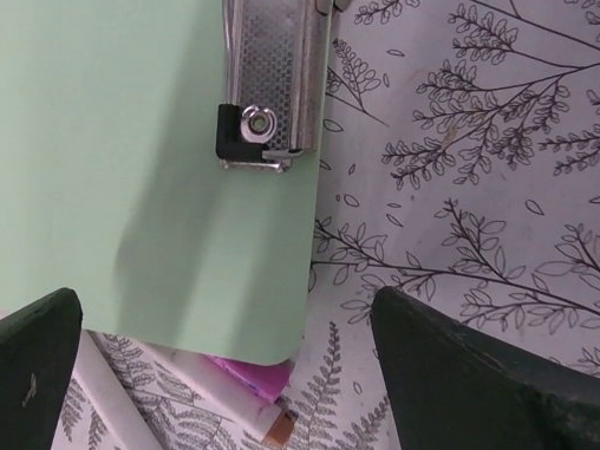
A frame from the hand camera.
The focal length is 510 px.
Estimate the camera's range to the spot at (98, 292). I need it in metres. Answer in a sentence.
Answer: Measured from the camera, the spot at (98, 292) is 0.167m away.
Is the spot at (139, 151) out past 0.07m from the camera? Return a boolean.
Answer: True
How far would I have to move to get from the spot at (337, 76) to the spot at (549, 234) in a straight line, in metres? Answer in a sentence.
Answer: Measured in 3D, the distance from the spot at (337, 76) to the spot at (549, 234) is 0.075m.
